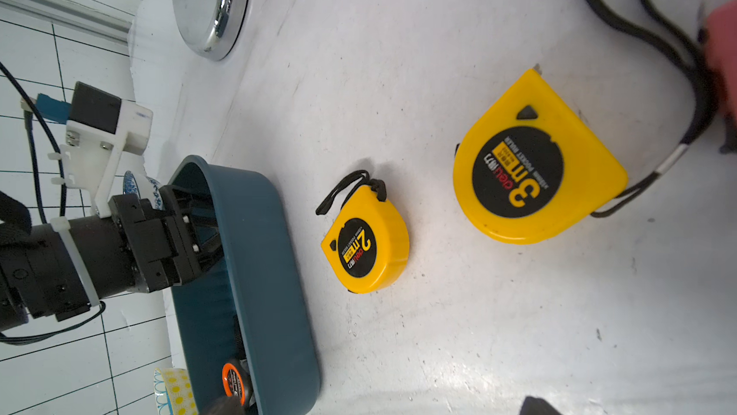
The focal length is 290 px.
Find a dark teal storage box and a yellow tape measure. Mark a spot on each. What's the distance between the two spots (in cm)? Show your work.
Dark teal storage box: pixel (250, 286), depth ≈ 22.8 cm
Yellow tape measure: pixel (535, 173), depth ≈ 11.7 cm
Difference across the image ≈ 17.2 cm
Depth difference = 22.8 - 11.7 = 11.1 cm
Distance = √(difference across the image² + depth difference²) = √(17.2² + 11.1²) = 20.5 cm
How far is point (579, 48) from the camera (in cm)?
12.3
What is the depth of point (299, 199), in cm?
26.2
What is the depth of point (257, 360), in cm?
21.7
